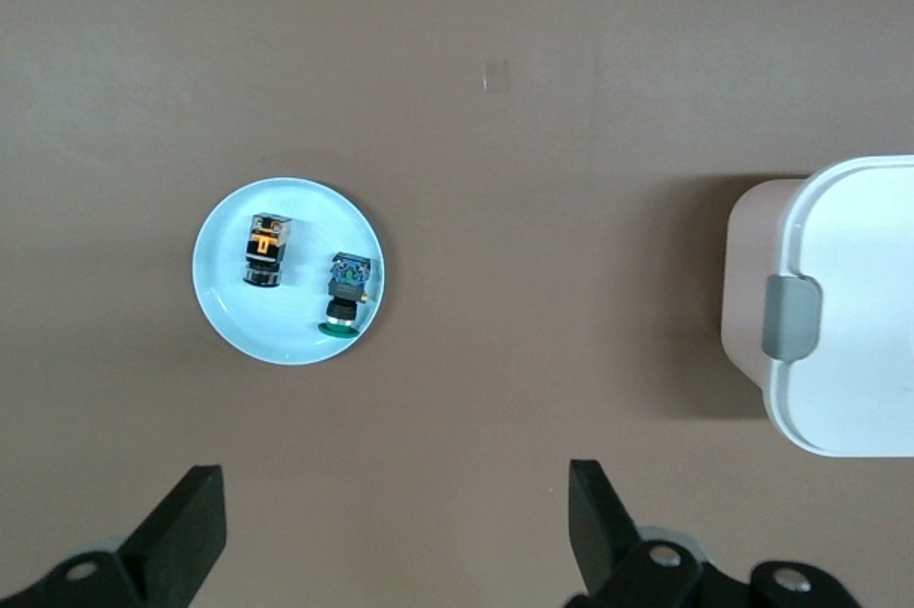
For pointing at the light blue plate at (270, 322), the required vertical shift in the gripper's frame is down.
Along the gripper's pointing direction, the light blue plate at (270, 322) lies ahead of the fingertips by 41.0 cm.
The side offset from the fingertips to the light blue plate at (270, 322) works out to 15.6 cm to the left.
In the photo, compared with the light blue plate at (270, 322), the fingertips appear lower.
